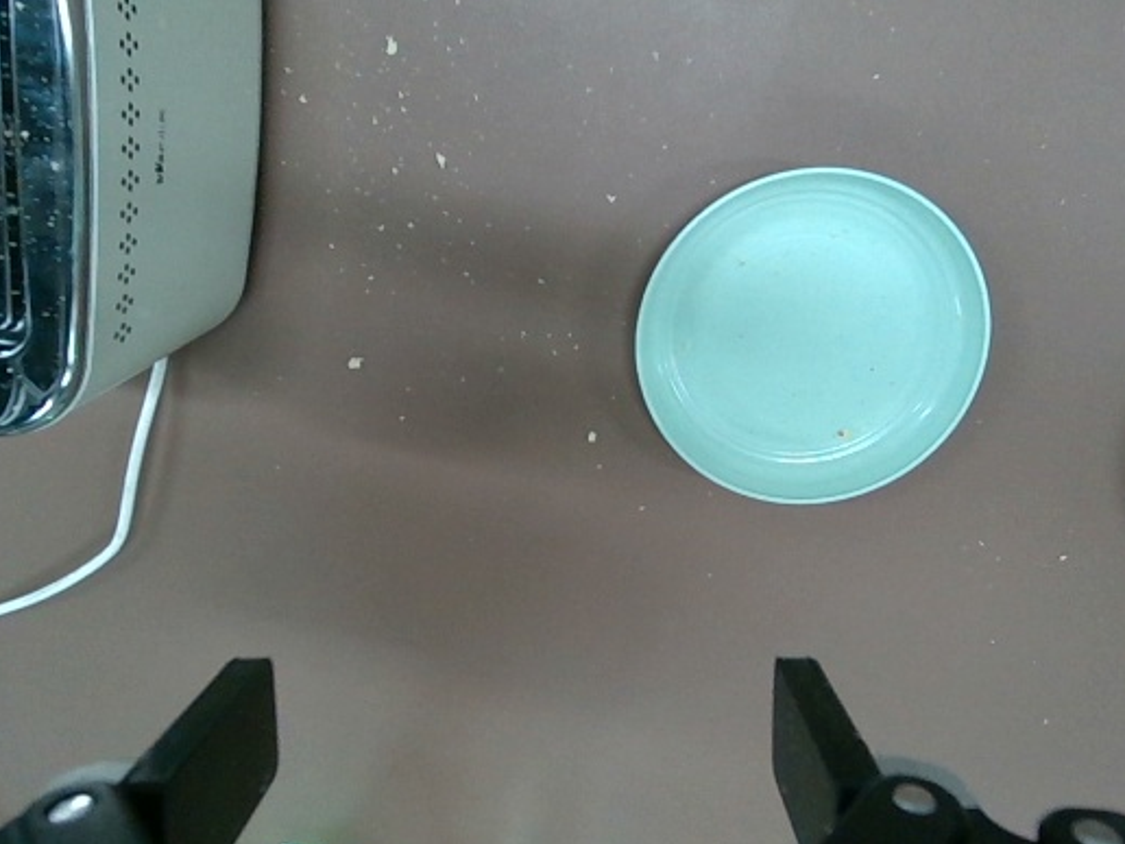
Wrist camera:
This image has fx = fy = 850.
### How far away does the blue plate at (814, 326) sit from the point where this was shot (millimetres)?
492 millimetres

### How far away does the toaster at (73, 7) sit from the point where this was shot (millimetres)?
291 millimetres

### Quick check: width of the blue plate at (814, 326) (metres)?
0.197 metres

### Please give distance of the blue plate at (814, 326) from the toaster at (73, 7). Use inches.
15.2 inches

